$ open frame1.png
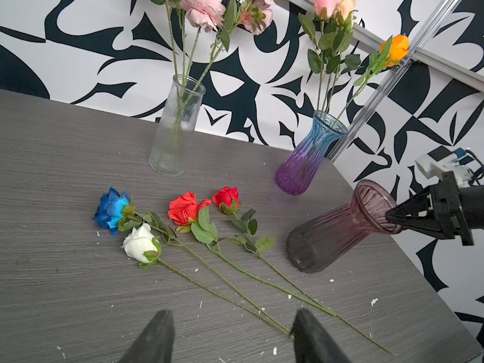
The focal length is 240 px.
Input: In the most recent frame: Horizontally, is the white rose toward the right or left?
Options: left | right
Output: left
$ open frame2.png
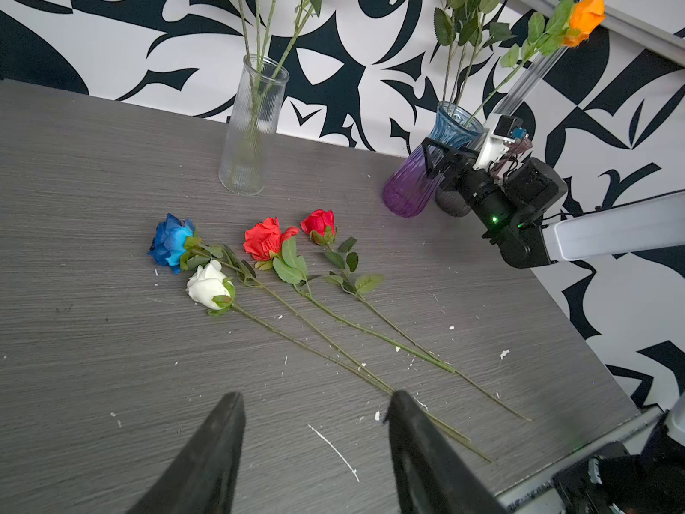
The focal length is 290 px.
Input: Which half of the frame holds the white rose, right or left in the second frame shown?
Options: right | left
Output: left
